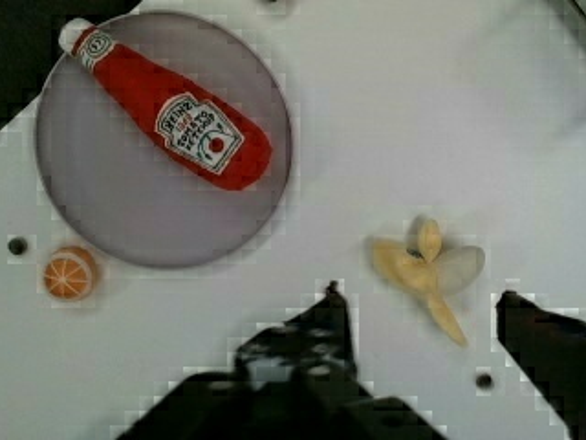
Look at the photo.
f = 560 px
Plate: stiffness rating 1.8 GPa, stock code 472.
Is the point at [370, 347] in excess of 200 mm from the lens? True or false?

True

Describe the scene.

A red toy ketchup bottle lies on a round grey plate on a white surface, with a small orange citrus piece next to the plate. To the right is a yellow peeled banana toy, and dark gripper parts show at the bottom and right edges.

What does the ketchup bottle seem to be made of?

It seems to be made of soft fabric, like a plush toy.

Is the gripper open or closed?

It looks open.

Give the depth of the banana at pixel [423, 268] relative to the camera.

563 mm

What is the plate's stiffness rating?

The plate's stiffness rating is 1.8 GPa.

